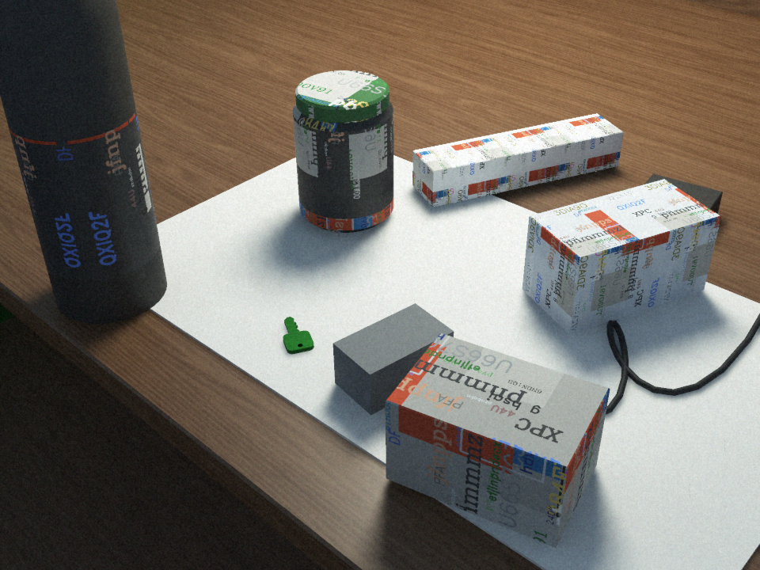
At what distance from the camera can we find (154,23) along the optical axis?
4.143 feet

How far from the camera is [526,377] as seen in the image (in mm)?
549

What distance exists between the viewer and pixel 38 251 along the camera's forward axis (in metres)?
0.795

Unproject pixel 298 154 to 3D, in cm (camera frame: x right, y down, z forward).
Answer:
(-7.0, -11.2, 78.5)

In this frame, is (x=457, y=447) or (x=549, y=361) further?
(x=549, y=361)

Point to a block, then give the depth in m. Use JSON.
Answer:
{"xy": [384, 355], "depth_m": 0.615}

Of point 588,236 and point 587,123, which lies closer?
point 588,236

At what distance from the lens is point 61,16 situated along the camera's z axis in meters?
0.575

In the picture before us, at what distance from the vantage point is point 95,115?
61.6cm

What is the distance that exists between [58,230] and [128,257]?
0.053 metres

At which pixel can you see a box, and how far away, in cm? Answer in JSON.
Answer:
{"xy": [618, 254], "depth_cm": 66.3}

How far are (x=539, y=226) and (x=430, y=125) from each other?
13.23 inches

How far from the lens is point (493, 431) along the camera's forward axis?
1.679ft

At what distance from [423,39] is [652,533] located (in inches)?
32.25

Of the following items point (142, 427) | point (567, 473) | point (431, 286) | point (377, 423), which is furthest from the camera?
point (142, 427)

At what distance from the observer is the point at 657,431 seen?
1.981ft

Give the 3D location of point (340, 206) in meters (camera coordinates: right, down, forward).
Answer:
(-0.034, -0.068, 0.787)

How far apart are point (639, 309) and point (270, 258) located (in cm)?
30.4

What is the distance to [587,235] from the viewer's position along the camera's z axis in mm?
671
